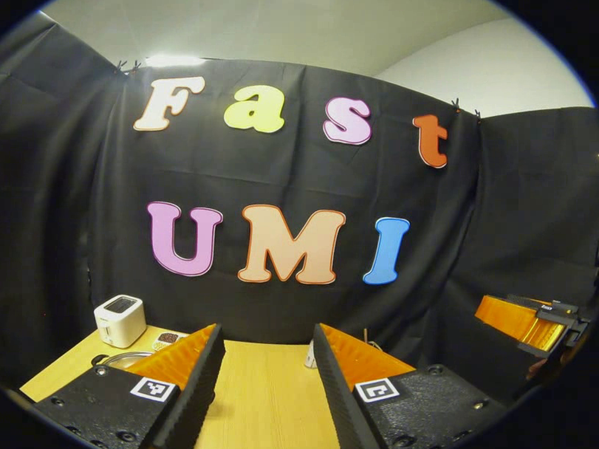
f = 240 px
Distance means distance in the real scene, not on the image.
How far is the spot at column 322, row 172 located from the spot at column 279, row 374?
831 mm

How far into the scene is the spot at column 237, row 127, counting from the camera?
816 mm

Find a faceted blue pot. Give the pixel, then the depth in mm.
Can't see any faceted blue pot

